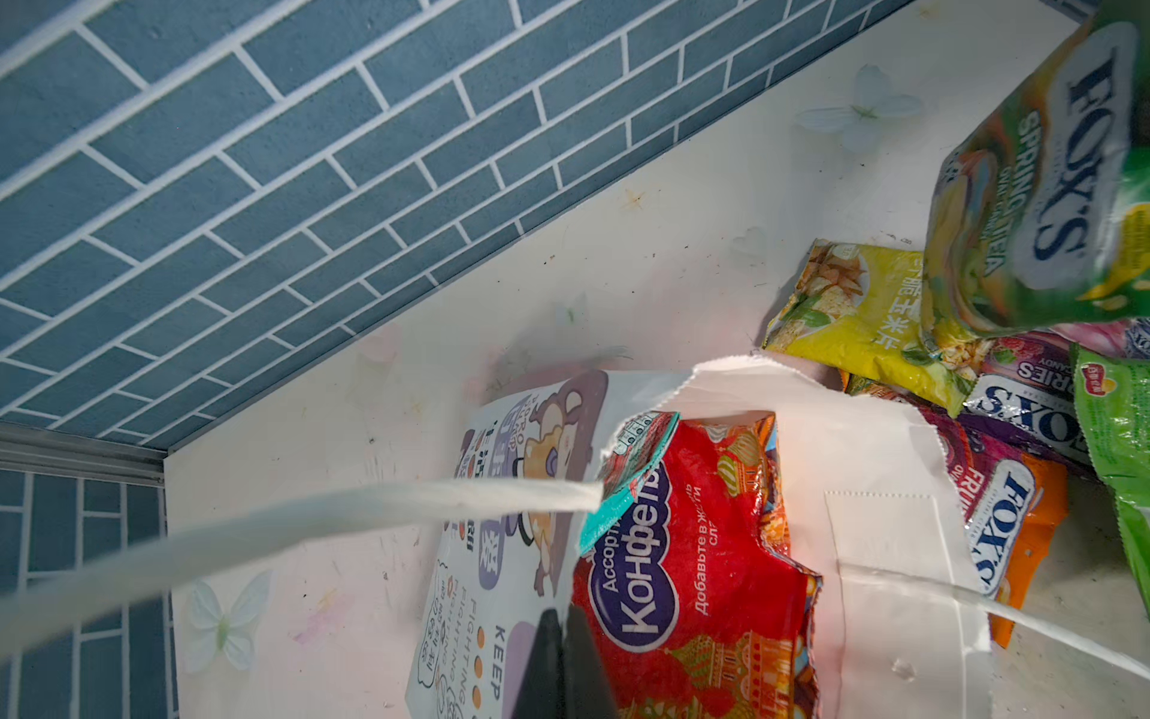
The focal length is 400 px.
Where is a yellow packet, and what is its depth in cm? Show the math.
Location: (848, 318)
Edge pixels: (864, 376), (909, 251)
Apparent size = √((909 − 864)² + (376 − 251)²) = 133 px
True size ≈ 11.7 cm
Depth = focal length × true size / apparent size = 400 × 11.7 / 133 = 35.2 cm
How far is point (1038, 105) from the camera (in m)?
0.186
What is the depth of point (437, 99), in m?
0.346
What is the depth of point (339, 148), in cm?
34.4
